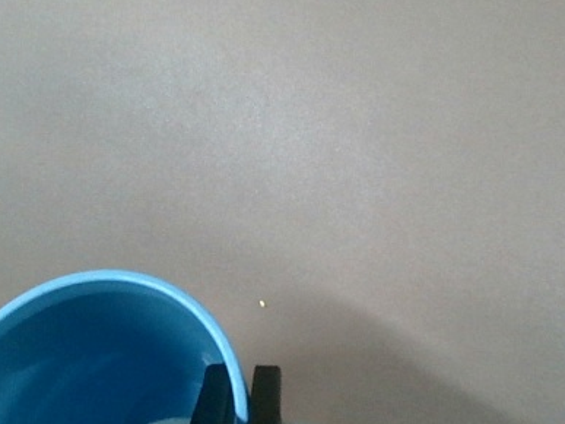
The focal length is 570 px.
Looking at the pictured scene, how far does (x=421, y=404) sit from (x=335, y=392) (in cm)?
3.8

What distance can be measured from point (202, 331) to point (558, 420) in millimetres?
169

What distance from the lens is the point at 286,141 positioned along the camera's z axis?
0.880ft

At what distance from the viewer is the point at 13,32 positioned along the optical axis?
309mm

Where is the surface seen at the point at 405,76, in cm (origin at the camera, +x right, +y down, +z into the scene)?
(5.5, -6.1, 25.5)

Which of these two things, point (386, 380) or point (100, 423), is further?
point (386, 380)

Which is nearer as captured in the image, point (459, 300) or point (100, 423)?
point (100, 423)

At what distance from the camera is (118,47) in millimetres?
292

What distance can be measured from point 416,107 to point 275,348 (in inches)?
5.07

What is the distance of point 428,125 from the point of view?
0.826 feet

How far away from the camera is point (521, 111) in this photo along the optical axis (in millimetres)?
242

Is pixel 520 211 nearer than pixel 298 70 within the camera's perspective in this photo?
Yes

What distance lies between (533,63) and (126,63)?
0.20 metres

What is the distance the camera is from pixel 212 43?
0.28 m

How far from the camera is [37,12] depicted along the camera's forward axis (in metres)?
0.30

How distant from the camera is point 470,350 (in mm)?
245

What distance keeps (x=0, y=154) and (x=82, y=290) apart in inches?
7.80

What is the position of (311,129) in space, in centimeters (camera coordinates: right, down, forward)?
(1.4, -3.9, 26.5)

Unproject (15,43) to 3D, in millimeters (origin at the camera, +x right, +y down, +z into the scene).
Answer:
(-147, -93, 308)

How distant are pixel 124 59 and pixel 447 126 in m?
0.17

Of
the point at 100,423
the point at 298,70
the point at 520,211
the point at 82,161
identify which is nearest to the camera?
the point at 100,423

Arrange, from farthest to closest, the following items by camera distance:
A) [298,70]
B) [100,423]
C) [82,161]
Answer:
[82,161] → [298,70] → [100,423]

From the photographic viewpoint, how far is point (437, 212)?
250 millimetres
